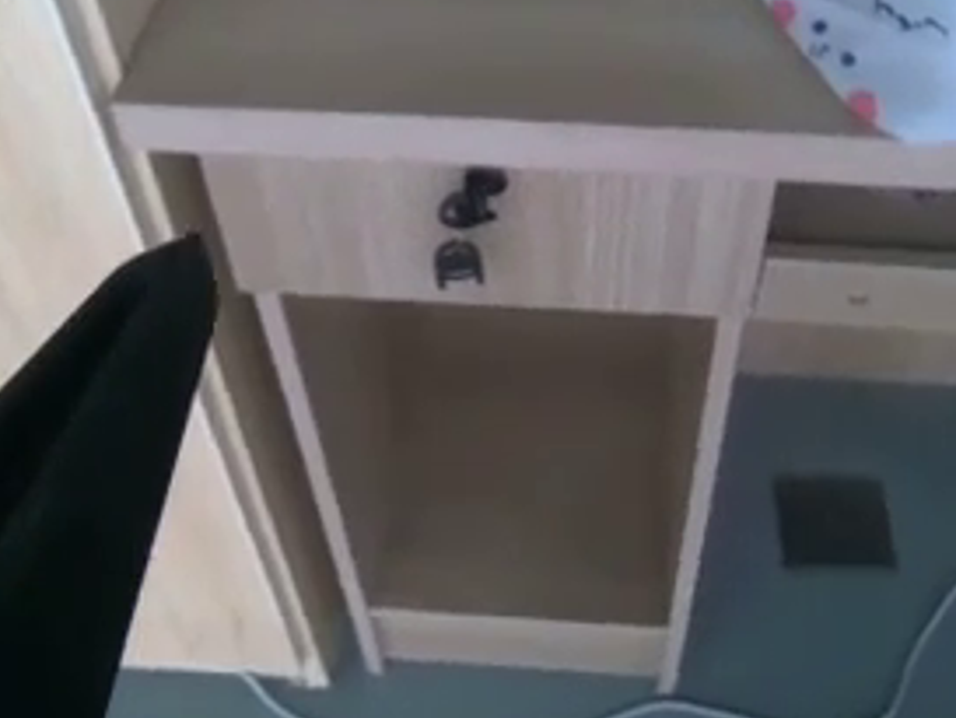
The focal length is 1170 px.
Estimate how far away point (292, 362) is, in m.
0.692
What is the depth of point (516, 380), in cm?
107.2
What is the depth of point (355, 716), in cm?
100.2
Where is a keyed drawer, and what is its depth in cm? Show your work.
Pixel: (344, 229)
Opposite edges: (219, 223), (761, 250)
Apparent size = sqrt((761 - 219)**2 + (250 - 223)**2) = 543 px
True size ~ 27.5 cm
Depth = focal length * true size / apparent size = 1170 * 27.5 / 543 = 59.3 cm
